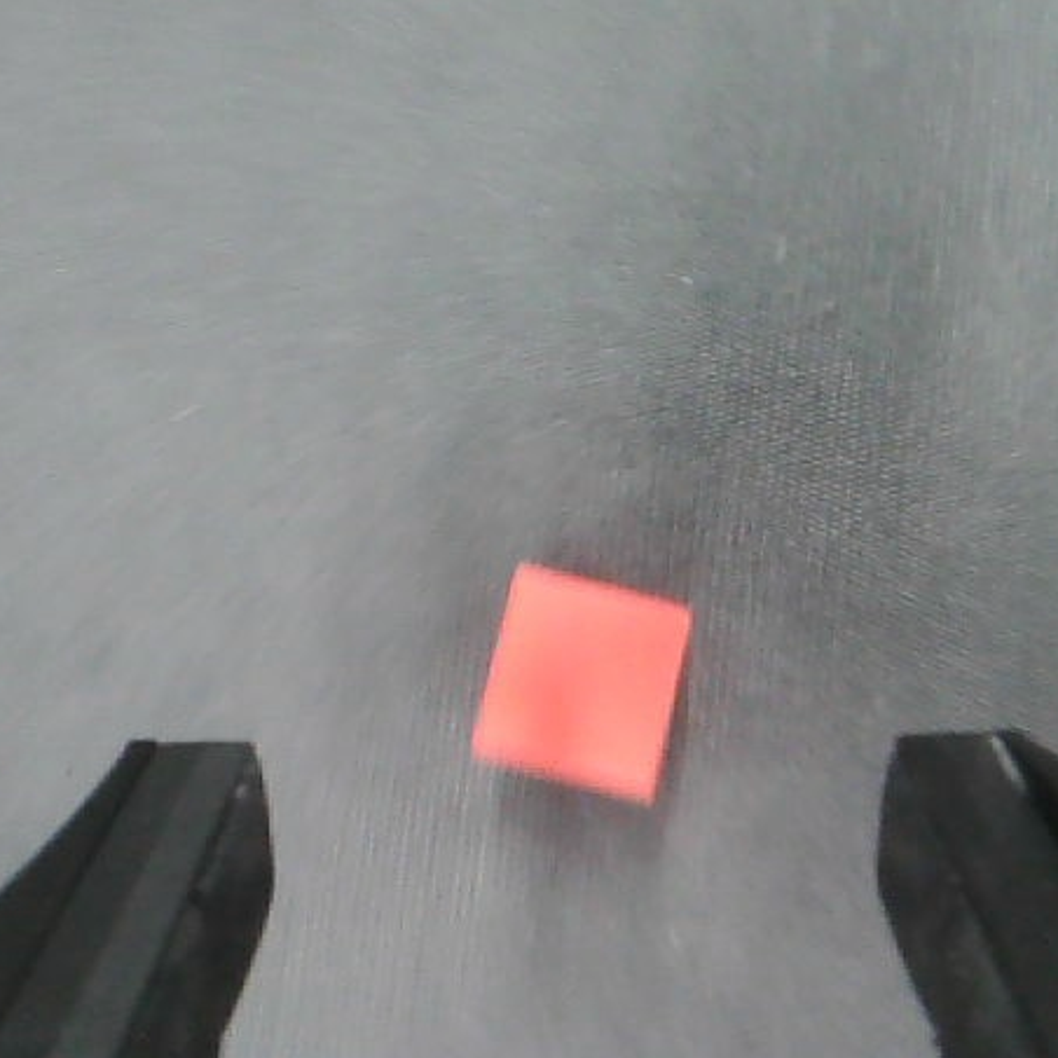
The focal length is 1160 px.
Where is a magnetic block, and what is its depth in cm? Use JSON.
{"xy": [586, 675], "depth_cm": 22.4}
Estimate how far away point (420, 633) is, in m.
0.26
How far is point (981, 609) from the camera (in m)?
0.25
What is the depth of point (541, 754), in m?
0.22
